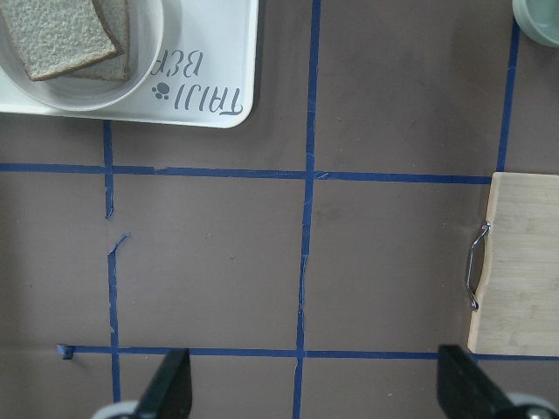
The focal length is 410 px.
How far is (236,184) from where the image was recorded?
49.7cm

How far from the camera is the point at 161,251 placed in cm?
50.7

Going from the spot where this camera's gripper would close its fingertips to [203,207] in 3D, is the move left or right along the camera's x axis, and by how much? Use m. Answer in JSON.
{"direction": "left", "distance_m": 0.108}

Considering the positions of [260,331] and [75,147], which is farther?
[260,331]

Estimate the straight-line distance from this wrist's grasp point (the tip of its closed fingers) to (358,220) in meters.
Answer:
0.361

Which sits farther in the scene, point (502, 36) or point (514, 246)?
point (514, 246)

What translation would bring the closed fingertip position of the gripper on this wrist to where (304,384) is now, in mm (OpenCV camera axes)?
(19, 178, 386)

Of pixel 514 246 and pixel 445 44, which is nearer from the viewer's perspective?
pixel 445 44

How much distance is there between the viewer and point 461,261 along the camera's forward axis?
52.0 cm

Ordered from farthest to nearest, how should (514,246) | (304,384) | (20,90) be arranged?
(304,384) → (514,246) → (20,90)

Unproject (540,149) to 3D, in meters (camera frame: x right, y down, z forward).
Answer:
(0.318, -0.073, 0.497)

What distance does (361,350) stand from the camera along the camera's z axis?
539mm

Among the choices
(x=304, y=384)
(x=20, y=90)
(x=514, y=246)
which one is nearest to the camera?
(x=20, y=90)

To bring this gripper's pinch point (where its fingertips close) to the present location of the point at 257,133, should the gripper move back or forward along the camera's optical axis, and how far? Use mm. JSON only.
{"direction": "forward", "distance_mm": 327}

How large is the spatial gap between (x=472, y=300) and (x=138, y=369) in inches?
17.57

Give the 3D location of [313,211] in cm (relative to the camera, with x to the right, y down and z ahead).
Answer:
(3.9, 0.3, 50.5)

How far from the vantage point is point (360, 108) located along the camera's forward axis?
48.4cm

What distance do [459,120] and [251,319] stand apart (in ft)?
1.177

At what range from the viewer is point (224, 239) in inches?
19.98

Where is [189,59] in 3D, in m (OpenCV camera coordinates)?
(-0.106, -0.174, 0.471)

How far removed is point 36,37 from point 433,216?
0.498m

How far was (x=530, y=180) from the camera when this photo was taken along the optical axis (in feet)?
1.610

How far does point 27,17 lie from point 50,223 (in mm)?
234

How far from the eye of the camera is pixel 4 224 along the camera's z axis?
0.499 meters

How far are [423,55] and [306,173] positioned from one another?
0.193 metres

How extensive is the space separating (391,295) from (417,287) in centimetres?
3.4

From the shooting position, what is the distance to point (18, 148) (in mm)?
486
